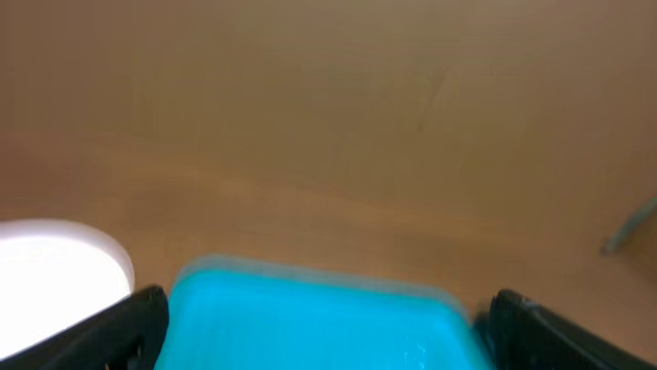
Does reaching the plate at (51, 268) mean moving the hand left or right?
Hmm, left.
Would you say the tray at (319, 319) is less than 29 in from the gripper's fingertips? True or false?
True
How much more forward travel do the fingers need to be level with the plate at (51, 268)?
Looks like 0.194 m.
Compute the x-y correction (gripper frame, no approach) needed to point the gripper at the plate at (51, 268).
Move the gripper 0.284 m to the left and 0.152 m down.
